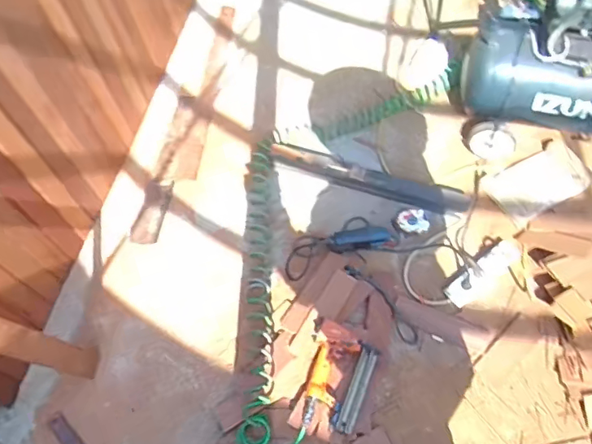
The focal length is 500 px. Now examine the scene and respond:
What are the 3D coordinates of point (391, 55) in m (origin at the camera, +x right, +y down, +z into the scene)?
(0.383, -0.665, 1.966)

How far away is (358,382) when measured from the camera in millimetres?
1202

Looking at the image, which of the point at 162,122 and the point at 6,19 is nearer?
the point at 6,19

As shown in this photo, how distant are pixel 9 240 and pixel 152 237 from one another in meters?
0.376

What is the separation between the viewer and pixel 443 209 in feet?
4.946

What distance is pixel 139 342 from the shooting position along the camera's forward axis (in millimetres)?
1416

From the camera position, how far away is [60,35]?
1366 mm

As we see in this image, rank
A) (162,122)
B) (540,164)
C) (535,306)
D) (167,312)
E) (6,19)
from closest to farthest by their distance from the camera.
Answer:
(6,19)
(535,306)
(167,312)
(540,164)
(162,122)

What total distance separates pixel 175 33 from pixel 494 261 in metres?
1.490

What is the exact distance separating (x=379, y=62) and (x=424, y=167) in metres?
0.579

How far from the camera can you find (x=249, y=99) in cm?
185.3

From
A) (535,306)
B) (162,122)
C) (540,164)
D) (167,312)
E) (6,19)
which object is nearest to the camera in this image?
(6,19)

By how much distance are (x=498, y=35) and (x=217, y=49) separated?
109.6cm

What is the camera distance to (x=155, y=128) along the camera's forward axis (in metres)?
1.767

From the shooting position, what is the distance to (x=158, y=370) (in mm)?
1356

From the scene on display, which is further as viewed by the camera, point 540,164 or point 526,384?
point 540,164

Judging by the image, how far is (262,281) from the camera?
141.9 cm

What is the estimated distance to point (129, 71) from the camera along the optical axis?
170.1 cm

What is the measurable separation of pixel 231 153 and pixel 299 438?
2.984 feet

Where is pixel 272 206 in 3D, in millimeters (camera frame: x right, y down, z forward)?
(-70, -47, 1551)

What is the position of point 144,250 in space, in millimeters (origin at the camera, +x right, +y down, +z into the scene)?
(-441, 82, 1531)

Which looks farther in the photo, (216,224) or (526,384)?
(216,224)

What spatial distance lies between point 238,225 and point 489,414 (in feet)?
2.880
